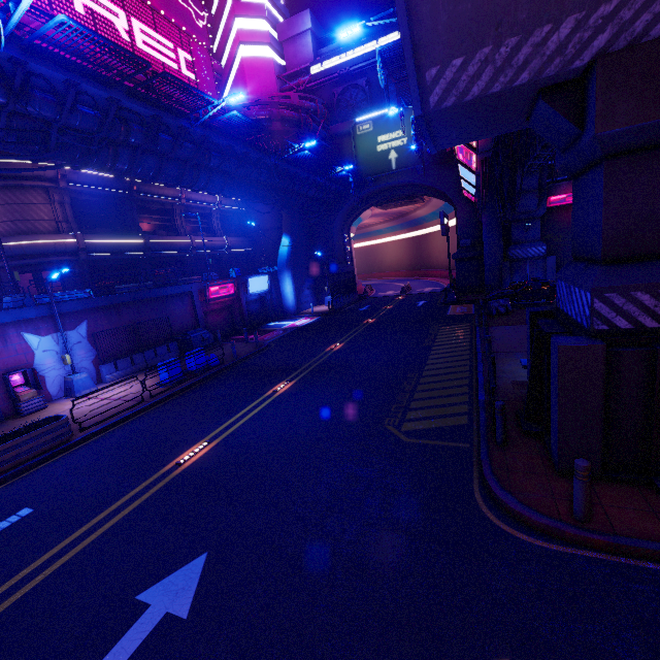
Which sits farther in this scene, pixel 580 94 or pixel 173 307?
pixel 173 307

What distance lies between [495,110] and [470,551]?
852cm

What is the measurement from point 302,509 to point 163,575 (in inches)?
105

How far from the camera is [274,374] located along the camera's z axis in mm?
16141

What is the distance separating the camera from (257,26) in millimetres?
35688

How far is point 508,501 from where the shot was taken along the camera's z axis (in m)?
6.13

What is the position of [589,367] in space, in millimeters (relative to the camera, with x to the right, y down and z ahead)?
(4728, 686, 6016)

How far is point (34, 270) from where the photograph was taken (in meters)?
22.0

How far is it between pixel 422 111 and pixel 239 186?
19.0 metres

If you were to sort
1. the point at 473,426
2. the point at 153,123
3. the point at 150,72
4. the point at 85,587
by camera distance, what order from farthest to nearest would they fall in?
the point at 150,72, the point at 153,123, the point at 473,426, the point at 85,587

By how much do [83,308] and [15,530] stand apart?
12939 mm

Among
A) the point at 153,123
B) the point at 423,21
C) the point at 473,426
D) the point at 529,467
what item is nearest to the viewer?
the point at 423,21

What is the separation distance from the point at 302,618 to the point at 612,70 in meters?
9.79

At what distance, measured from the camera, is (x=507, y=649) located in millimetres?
4094

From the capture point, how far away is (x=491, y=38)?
5.45 meters

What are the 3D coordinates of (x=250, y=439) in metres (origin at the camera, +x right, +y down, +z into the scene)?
(-2.46, 3.38, 10.16)

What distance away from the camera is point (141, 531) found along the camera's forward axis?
694 centimetres

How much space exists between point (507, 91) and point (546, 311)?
5.51m

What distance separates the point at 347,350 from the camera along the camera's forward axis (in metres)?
18.8

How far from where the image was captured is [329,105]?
123ft

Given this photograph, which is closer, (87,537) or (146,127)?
(87,537)

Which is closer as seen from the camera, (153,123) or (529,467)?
(529,467)

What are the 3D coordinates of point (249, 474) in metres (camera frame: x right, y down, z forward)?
(-2.06, 3.68, 8.38)
